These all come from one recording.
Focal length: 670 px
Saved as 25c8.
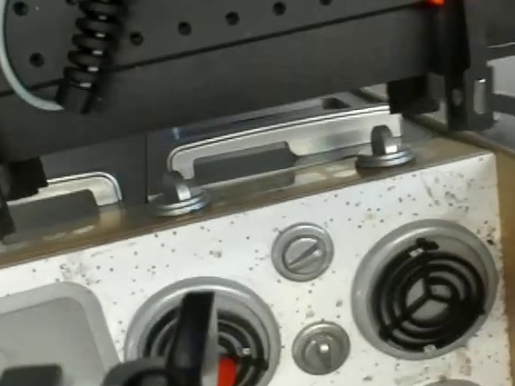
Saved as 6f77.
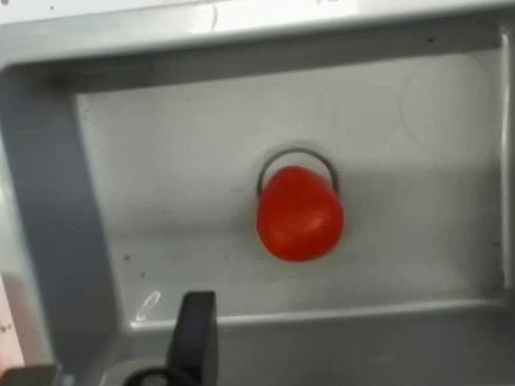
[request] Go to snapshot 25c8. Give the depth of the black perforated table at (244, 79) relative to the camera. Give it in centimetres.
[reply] 36.3
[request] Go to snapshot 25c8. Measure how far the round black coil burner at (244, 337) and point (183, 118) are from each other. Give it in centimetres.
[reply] 25.6
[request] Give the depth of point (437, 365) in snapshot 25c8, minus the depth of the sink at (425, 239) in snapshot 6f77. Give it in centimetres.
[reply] 24.4
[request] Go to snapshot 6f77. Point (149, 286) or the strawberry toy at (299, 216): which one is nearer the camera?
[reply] strawberry toy at (299, 216)
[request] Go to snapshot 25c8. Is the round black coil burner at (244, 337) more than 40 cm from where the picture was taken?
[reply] Yes.
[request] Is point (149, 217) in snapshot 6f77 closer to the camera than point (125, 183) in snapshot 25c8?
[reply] Yes.
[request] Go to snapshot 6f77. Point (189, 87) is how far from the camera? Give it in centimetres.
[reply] 33.4
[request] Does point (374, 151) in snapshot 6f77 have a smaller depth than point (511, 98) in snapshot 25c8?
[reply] Yes.
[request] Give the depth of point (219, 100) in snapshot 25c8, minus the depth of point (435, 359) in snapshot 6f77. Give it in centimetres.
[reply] 5.9
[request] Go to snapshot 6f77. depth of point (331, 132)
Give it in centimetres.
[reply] 33.1
